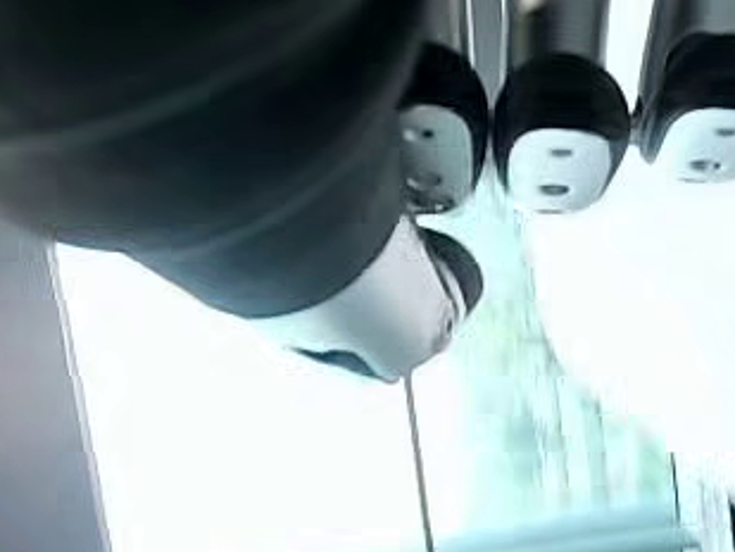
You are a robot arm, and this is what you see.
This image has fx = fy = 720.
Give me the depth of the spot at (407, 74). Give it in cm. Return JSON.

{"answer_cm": 7.7}

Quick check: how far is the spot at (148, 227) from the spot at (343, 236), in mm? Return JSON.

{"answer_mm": 20}

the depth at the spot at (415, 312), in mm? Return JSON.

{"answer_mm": 116}

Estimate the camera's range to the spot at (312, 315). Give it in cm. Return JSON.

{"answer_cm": 8.8}

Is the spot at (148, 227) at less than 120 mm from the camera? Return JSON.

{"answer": true}

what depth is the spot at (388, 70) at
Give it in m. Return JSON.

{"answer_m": 0.071}

